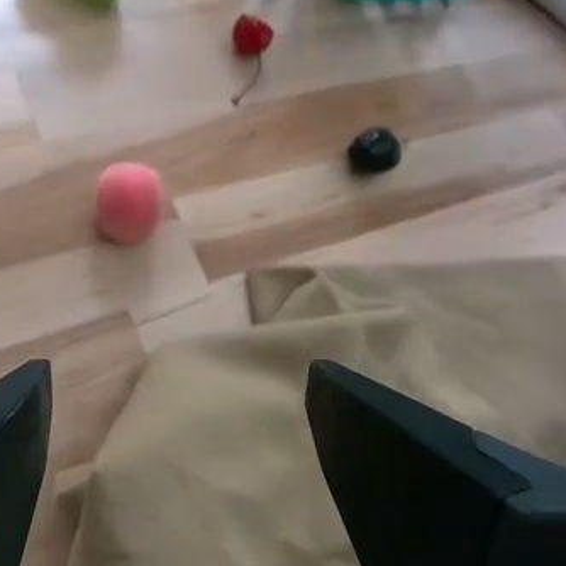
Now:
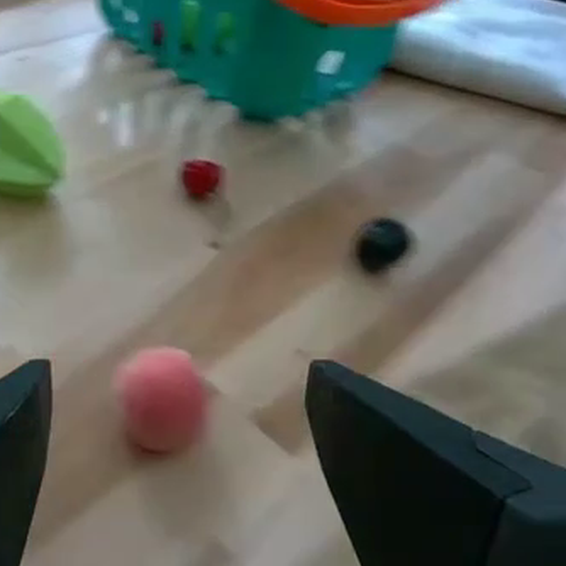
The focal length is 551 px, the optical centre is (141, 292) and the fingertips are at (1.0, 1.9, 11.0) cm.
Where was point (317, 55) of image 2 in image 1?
out of view
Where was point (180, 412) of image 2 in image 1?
[133, 217]
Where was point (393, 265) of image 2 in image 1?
[377, 173]
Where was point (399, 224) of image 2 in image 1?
[396, 140]
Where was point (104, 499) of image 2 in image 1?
[58, 254]
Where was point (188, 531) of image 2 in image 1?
[109, 297]
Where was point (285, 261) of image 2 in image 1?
[287, 136]
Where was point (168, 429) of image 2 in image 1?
[120, 225]
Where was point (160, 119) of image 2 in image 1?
out of view
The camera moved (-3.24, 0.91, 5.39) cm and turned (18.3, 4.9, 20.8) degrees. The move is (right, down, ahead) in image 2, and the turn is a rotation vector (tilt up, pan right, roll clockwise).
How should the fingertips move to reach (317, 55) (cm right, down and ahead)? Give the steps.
Match in image 1: out of view, so can't triangulate
Estimated depth ≈ 29.8 cm
Right of the camera ≈ 9.6 cm
Down from the camera ≈ -13.0 cm
Offset = (right, down, depth) - fingertips = (9.6, -13.0, 29.8) - (1.0, 1.9, 11.0) = (8.6, -14.9, 18.8) cm
Between the fingers? no
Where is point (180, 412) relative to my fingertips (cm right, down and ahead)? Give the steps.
Match in image 1: (133, 217)
Lens distortion: small
Without the rotation = (133, 217) rotated by (-18.3, -4.9, -20.8) degrees = (92, 407)
Shift in x = 92 - 180 = -88 px
Pixels from centre = 92 - 141 = -49 px
Depth = (focal length × move right - pixels from centre × move ahead) / shift = (551 × (-3.24) - (-49) × 5.39) / (-88) = (-1785.24 - (-264.11)) / (-88) = -1521.13 / (-88) = 17.3 cm
Right of the camera = (x - centre x) × depth / focal length = (180 - 141) × 17.3 / 551 = 1.2 cm
Down from the camera = (y - centre y) × depth / focal length = (412 - 292) × 17.3 / 551 = 3.8 cm
Offset = (right, down, depth) - fingertips = (1.2, 3.8, 17.3) - (1.0, 1.9, 11.0) = (0.2, 1.9, 6.3) cm
Between the fingers? no
